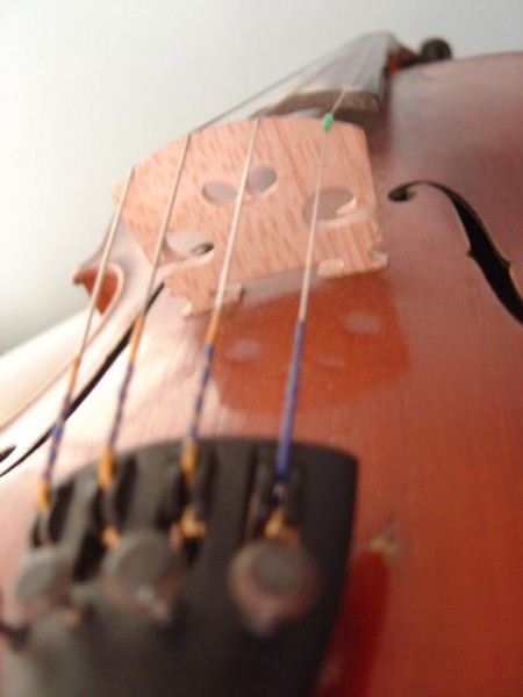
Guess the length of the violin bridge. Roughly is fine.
2 inches
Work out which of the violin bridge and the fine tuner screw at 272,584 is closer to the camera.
The fine tuner screw
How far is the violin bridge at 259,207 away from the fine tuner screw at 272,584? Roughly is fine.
4 inches
